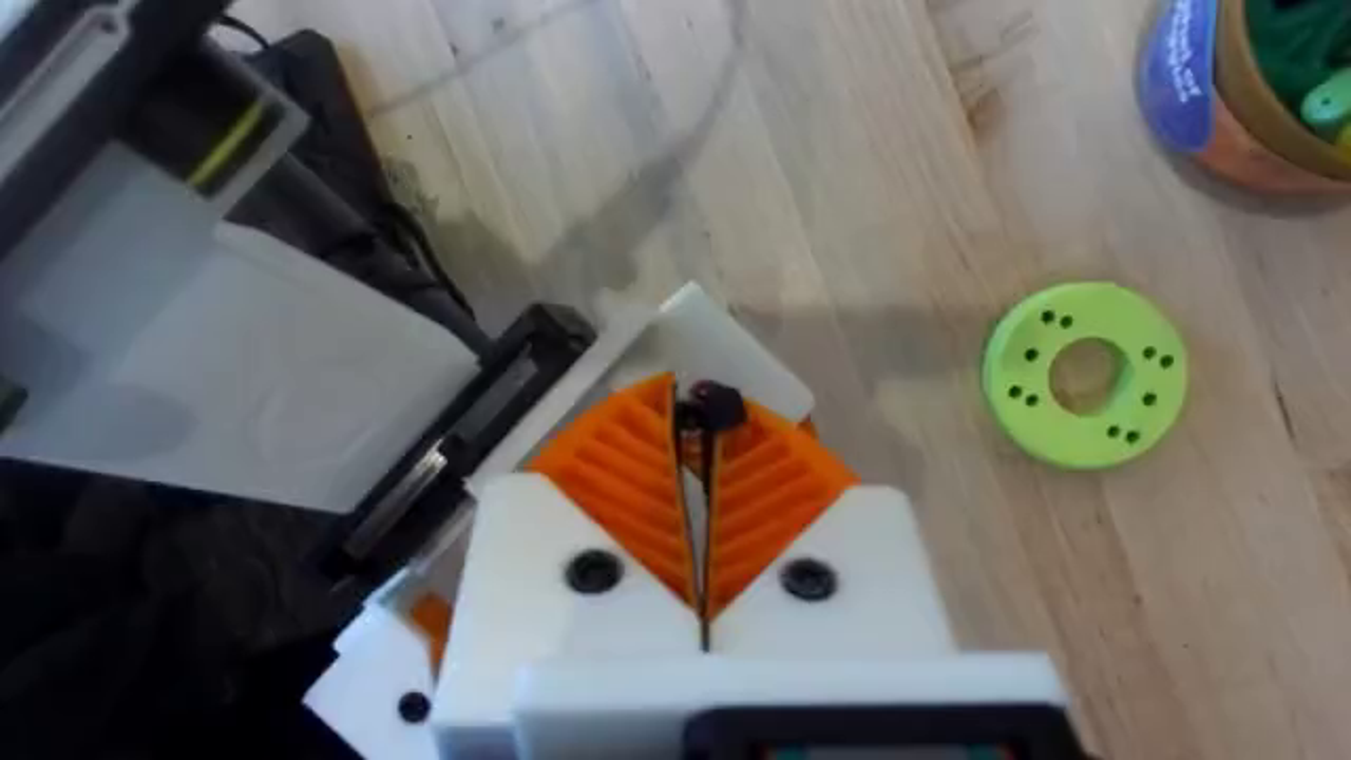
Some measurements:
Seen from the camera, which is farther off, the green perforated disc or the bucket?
green perforated disc
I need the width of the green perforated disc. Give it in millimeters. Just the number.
90
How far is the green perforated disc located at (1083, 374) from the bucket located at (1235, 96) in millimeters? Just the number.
139
